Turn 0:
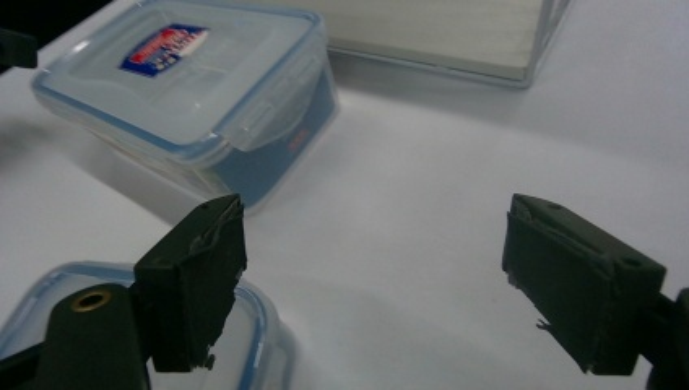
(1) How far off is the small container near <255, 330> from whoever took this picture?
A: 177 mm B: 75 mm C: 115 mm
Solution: A
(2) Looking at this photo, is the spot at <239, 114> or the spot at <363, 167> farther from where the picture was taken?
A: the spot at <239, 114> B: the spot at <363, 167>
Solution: B
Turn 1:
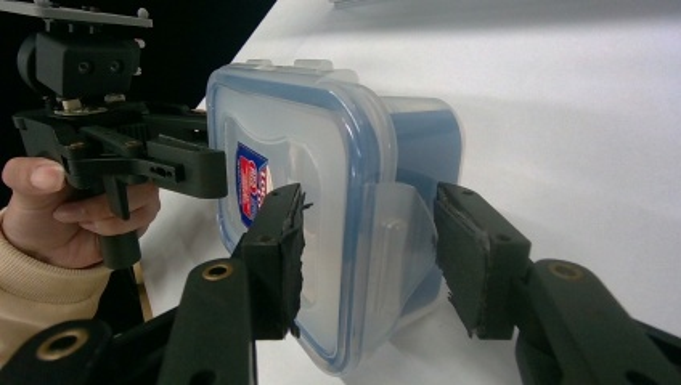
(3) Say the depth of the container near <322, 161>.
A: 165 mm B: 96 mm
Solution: B
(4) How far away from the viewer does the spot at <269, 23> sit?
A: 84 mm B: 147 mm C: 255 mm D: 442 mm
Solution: D
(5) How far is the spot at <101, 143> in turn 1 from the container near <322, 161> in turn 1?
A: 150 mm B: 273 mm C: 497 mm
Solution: A
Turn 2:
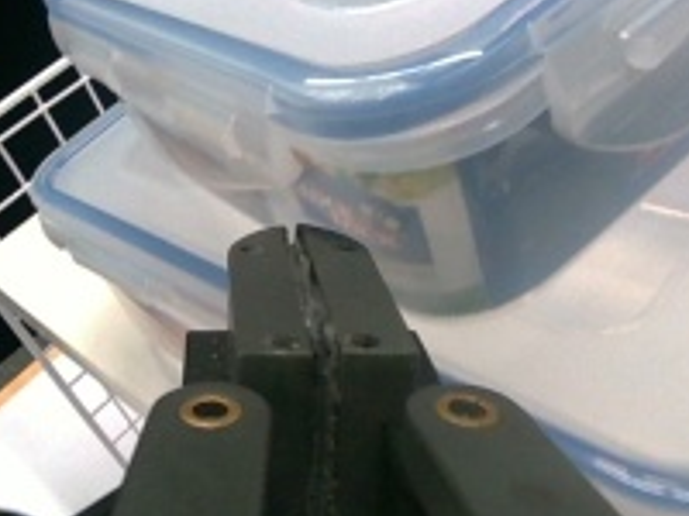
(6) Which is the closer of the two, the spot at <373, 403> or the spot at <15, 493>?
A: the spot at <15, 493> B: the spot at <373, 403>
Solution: B
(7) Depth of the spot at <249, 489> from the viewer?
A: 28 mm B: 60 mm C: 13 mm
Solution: B
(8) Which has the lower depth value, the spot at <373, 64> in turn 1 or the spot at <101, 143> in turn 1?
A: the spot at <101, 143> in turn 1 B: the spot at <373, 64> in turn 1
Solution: A
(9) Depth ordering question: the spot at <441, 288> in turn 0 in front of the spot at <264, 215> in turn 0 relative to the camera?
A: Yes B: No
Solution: A
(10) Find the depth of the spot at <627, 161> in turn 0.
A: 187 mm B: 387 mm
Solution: A
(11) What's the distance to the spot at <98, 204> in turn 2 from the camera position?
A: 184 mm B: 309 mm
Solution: A
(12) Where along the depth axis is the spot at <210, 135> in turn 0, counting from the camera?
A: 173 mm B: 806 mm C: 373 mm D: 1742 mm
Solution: A
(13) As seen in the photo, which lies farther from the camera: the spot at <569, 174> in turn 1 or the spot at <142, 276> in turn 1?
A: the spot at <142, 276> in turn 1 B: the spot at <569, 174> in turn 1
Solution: A
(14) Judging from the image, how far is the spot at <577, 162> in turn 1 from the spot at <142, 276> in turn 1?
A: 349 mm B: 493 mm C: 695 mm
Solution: A
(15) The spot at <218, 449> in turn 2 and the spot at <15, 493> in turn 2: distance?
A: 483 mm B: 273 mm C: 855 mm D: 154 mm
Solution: A
